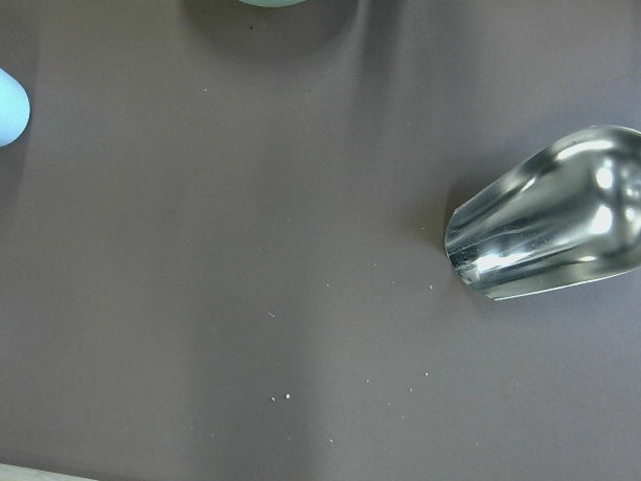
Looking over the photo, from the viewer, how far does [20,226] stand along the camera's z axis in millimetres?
367

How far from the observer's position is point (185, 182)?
36.1 cm

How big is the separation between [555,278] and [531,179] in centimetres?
6.9

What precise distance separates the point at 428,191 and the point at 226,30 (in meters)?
0.193

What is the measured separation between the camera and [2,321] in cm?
36.6

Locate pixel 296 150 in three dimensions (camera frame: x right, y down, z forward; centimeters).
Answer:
(-1.8, -6.7, 35.8)

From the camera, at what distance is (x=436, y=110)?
35.3cm

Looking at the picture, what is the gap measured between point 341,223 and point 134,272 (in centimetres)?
15.8

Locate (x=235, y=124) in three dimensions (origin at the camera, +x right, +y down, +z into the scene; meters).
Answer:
(-0.063, -0.086, 0.361)

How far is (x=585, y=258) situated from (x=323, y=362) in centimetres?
19.3

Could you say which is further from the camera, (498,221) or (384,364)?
(384,364)

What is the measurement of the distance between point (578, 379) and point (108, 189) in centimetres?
37.1

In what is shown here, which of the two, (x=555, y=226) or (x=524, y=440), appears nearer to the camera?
(x=555, y=226)

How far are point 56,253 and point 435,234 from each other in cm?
28.2

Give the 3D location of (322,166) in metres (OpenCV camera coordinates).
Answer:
(0.002, -0.055, 0.357)

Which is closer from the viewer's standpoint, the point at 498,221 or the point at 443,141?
the point at 498,221

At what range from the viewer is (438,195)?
352mm

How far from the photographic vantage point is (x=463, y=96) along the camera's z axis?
0.353m

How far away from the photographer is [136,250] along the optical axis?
36.2cm

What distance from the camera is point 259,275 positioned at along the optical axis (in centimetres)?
35.7

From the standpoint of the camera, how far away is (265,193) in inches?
14.11
